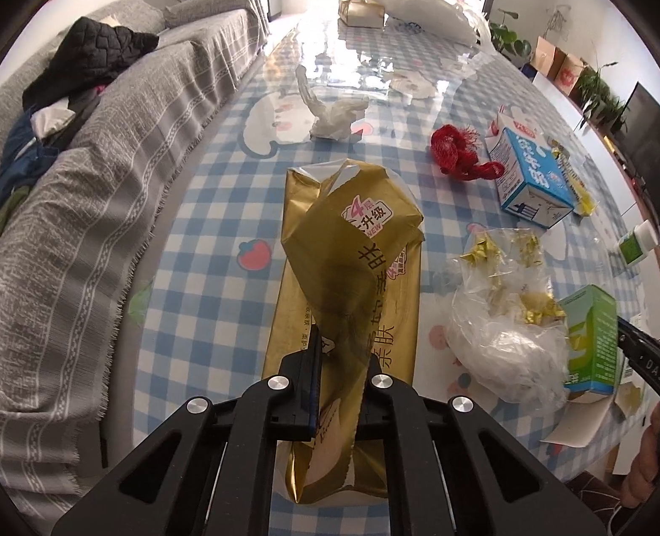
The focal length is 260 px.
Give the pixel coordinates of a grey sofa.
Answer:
(77,206)

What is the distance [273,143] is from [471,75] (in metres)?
0.400

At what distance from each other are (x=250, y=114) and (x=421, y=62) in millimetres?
317

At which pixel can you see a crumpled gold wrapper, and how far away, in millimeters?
[351,231], 87 millimeters

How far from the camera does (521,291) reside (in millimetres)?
119

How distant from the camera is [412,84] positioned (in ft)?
0.901

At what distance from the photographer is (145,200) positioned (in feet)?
2.085

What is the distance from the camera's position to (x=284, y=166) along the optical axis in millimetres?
201

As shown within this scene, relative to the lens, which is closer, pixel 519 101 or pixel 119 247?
pixel 519 101

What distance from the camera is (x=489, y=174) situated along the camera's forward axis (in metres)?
0.170

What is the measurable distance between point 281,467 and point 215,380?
0.065 m

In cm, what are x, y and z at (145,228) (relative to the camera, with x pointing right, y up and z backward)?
(-58.3, 12.9, -66.5)

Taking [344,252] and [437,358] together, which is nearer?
[344,252]

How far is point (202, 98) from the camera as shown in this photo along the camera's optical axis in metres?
0.839

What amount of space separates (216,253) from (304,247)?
0.099 m

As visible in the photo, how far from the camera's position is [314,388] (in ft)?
0.258

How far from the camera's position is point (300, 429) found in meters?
0.064

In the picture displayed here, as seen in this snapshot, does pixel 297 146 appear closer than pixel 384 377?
No

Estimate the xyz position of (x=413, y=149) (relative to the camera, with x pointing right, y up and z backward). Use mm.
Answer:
(77, 110, -214)
